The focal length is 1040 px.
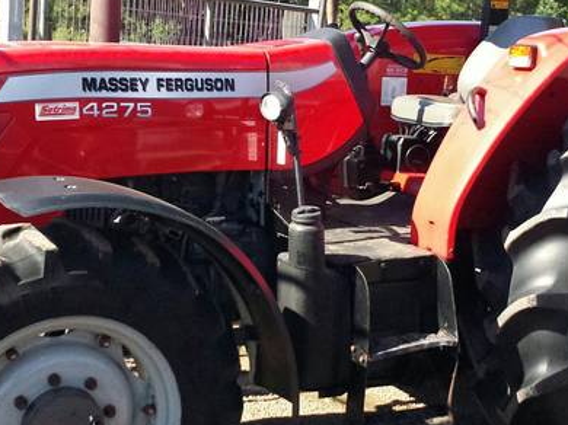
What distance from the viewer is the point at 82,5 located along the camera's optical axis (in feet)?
27.0

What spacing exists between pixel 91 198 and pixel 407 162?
6.11ft

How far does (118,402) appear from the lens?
10.1 ft

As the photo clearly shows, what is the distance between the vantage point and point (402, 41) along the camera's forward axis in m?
4.76

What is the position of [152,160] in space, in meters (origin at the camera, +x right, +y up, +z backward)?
(-0.46, 0.18, -3.63)

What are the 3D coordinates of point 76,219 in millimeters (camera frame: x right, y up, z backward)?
(-652, -20, -3261)

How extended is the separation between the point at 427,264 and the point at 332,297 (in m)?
0.46

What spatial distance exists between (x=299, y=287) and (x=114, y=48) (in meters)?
1.05

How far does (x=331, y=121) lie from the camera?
156 inches

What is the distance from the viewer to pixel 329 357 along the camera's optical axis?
11.6 ft

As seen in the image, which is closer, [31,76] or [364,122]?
[31,76]

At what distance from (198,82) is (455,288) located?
1229 millimetres

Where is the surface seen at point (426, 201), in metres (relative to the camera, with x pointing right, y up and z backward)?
(0.53, 0.04, -3.86)

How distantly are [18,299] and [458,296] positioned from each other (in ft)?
5.73

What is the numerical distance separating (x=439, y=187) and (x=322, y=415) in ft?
4.50

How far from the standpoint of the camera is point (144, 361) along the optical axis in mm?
3113

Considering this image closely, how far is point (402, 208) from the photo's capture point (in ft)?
14.3

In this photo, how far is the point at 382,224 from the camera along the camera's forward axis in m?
4.18

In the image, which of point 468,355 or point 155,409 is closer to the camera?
point 155,409

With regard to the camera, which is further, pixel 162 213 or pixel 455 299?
pixel 455 299

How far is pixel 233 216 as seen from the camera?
12.6ft
